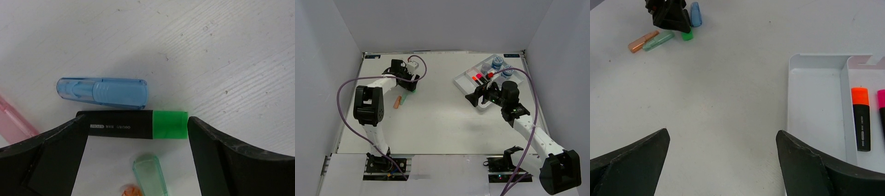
Q: What's the spacing between the jaw tips and the orange marker @ (861, 117)?
Options: 26 cm | 67 cm | 42 cm
A: 26 cm
